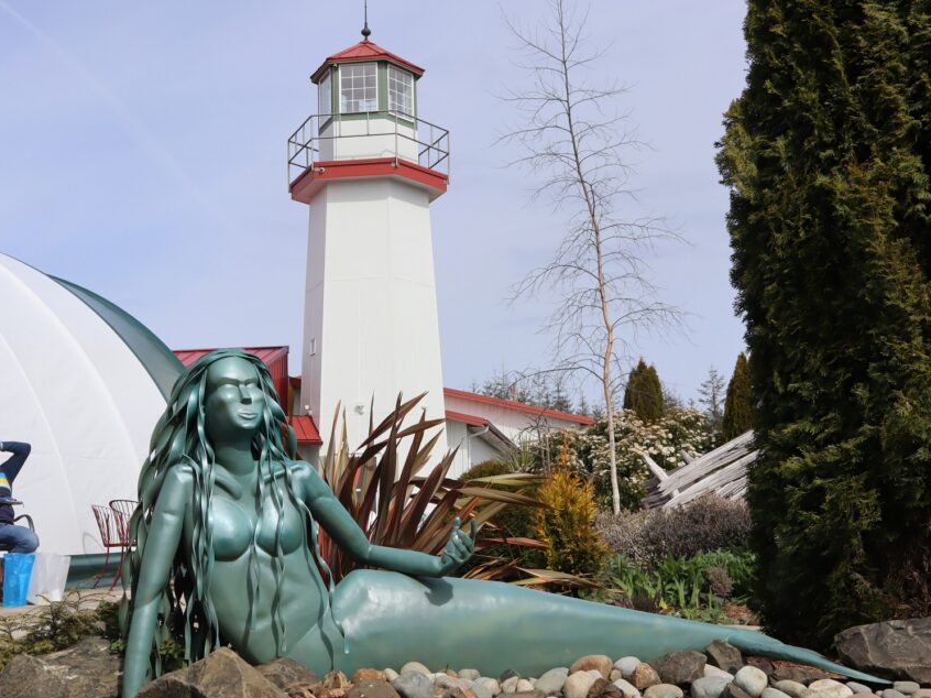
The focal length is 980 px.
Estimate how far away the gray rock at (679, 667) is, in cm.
326.6
